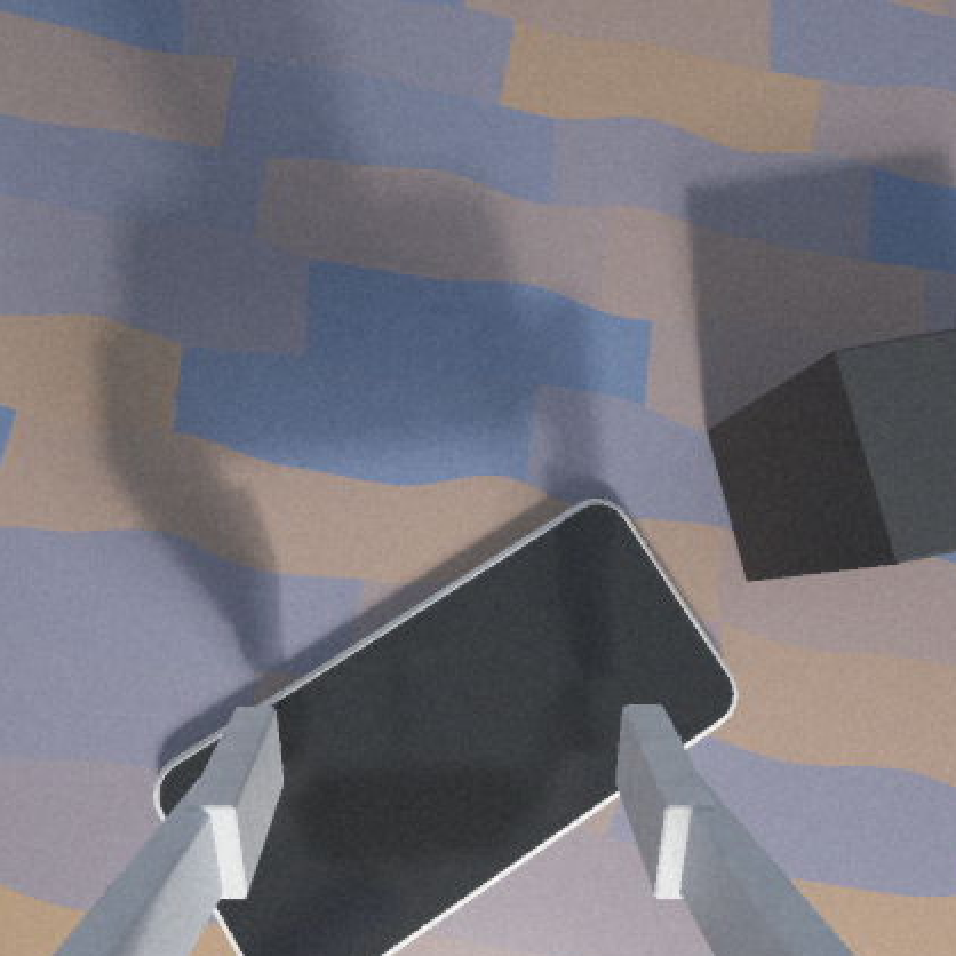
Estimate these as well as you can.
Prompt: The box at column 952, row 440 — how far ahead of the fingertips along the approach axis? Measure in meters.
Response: 0.010m

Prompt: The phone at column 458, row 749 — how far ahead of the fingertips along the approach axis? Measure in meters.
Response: 0.019m

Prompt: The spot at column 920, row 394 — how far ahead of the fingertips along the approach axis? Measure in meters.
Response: 0.014m

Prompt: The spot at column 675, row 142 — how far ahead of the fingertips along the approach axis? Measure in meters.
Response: 0.122m

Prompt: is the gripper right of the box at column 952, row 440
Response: No

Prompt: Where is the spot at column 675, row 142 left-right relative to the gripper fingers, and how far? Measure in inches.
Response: Right: 3.1in

